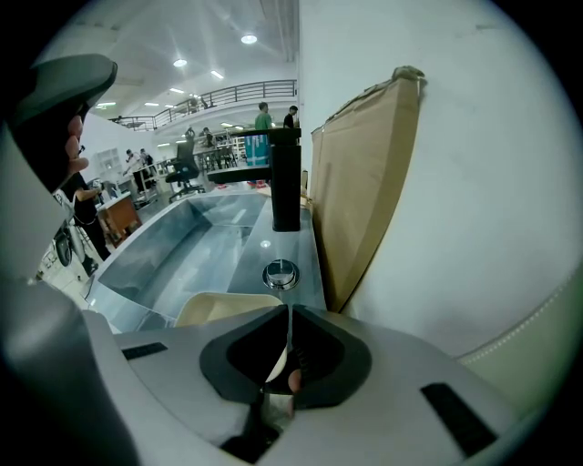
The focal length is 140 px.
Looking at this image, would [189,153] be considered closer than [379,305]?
No

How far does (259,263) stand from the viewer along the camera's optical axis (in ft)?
0.648

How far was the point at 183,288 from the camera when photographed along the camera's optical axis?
0.286 m

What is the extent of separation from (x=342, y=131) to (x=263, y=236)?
0.689ft

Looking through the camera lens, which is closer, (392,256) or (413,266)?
(413,266)

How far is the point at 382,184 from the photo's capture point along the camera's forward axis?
7.8 cm

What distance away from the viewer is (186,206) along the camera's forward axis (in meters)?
0.459

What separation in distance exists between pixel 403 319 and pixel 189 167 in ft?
8.873

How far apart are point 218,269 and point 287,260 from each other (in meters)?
0.257

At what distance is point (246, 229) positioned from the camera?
19.87 inches

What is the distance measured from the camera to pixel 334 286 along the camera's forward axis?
173mm

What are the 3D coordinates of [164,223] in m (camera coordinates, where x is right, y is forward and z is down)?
(-0.419, 0.358, -0.035)

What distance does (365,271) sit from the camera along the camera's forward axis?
0.125 m

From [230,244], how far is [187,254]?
0.489ft

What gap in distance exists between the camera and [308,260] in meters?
0.202

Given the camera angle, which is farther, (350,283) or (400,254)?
(350,283)

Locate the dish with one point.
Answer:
[226,308]

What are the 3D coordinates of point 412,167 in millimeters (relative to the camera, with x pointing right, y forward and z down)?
(74, 63, -41)
